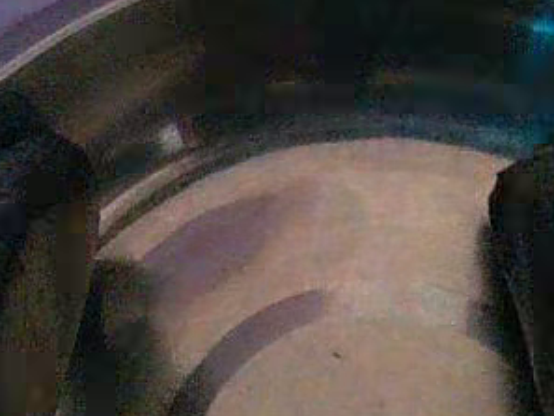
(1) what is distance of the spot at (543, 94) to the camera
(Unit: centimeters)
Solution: 10.4 centimeters
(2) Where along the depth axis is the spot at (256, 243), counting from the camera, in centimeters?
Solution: 10.7 centimeters
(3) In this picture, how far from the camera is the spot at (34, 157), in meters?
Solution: 0.087 meters
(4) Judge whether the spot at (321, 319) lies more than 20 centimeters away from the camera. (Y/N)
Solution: N
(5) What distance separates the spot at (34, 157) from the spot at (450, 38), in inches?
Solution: 2.3 inches
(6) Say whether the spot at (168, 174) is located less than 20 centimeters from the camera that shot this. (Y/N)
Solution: Y
